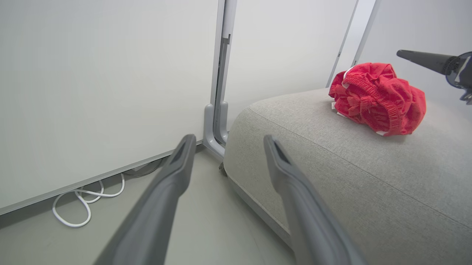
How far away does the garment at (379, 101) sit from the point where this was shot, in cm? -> 33.4 cm
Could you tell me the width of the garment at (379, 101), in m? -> 0.119 m
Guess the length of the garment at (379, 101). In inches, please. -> 7.5 in
